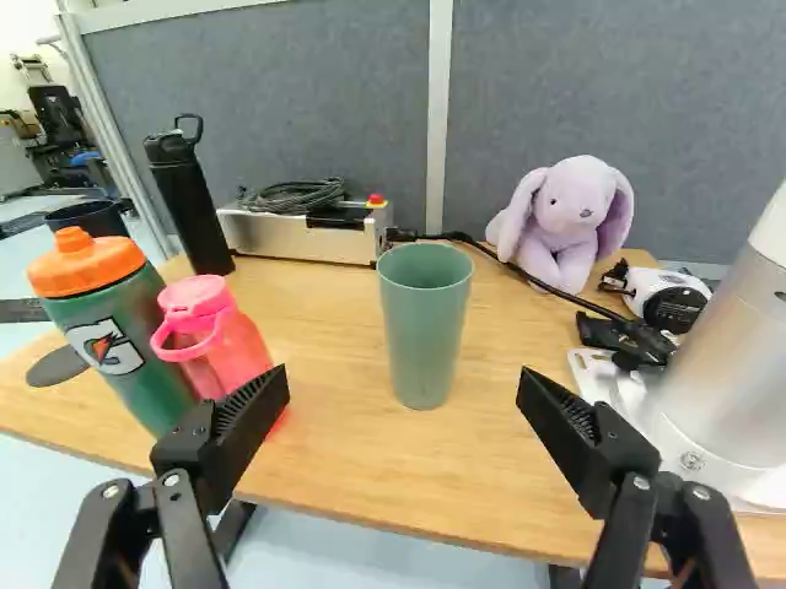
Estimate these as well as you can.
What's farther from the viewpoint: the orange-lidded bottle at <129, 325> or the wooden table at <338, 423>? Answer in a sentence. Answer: Seen from the camera, of the orange-lidded bottle at <129, 325> and the wooden table at <338, 423> the further one is the wooden table.
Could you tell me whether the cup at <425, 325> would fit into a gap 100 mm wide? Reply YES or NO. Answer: YES
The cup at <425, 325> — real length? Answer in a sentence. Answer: From one end to the other, the cup at <425, 325> is roughly 173 mm.
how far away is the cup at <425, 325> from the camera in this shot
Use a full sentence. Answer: The distance from the camera to the cup at <425, 325> comes out to 244 mm.
